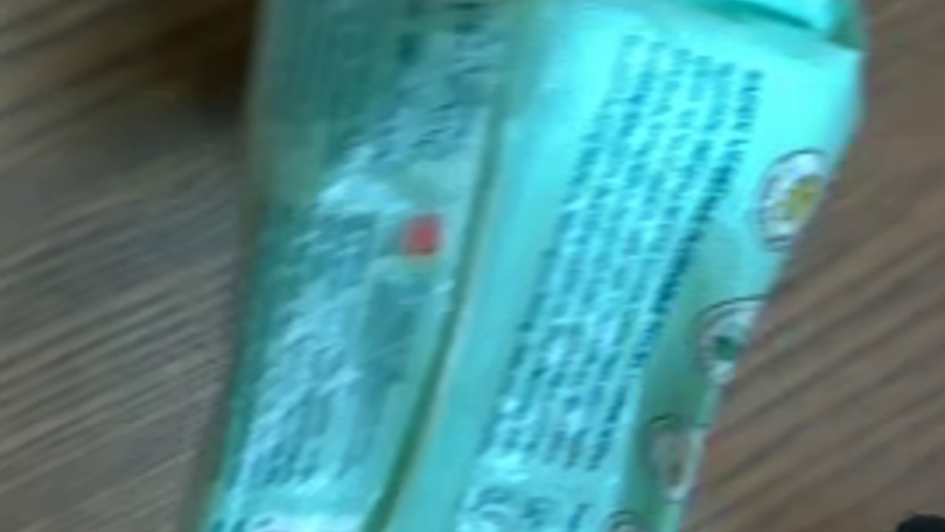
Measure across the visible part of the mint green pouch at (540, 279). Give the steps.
Physical size ≈ 6.2 cm
Edge pixels: (256, 232), (753, 315)
Apparent size = sqrt((753 - 256)^2 + (315 - 232)^2) = 504 px
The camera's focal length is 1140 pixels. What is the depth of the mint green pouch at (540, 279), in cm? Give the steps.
Depth = focal length * physical size / apparent size = 1140 * 6.2 / 504 = 14.0 cm
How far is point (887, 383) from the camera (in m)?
0.282
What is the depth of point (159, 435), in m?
0.266
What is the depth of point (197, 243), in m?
0.253
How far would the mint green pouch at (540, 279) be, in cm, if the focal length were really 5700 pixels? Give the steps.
Depth = focal length * physical size / apparent size = 5700 * 6.2 / 504 = 70.1 cm
